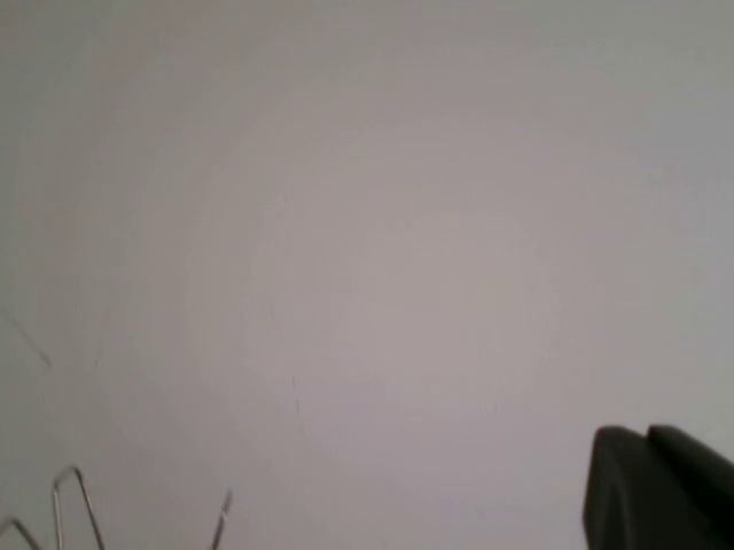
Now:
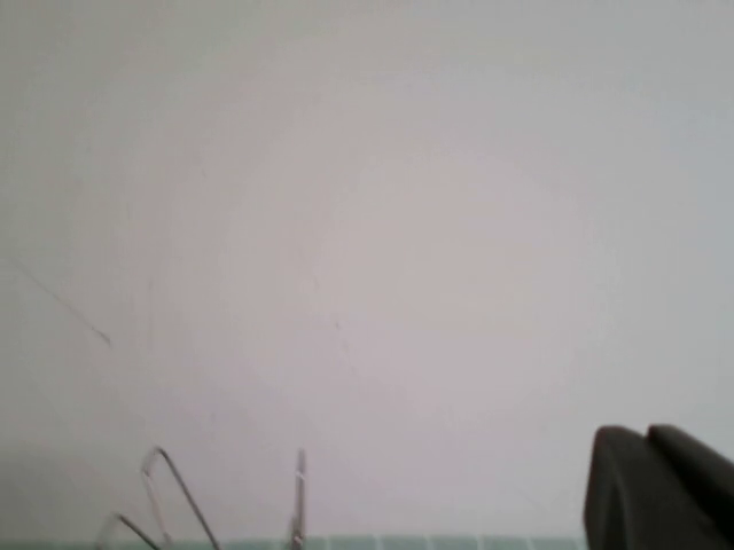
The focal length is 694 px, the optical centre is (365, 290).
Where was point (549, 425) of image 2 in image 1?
out of view
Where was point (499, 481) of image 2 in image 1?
out of view
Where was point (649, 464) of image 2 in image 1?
on the gripper
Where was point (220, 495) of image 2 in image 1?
out of view
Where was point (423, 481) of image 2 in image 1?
out of view
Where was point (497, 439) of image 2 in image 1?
out of view
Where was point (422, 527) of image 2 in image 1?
out of view
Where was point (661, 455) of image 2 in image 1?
on the gripper
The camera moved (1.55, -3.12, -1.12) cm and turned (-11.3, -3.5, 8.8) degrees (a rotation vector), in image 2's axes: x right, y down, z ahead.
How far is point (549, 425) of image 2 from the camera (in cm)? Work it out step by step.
In image 1: out of view, so can't triangulate
Estimated depth ≈ 63.1 cm
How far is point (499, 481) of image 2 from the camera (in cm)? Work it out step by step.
In image 1: out of view, so can't triangulate
Estimated depth ≈ 64.3 cm
